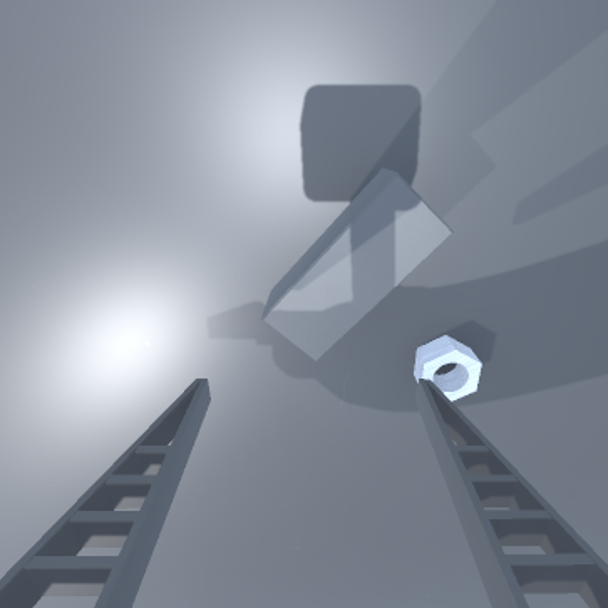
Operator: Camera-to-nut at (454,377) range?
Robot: 166 mm.
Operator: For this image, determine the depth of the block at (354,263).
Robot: 120 mm.
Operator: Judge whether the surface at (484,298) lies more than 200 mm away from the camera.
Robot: No.
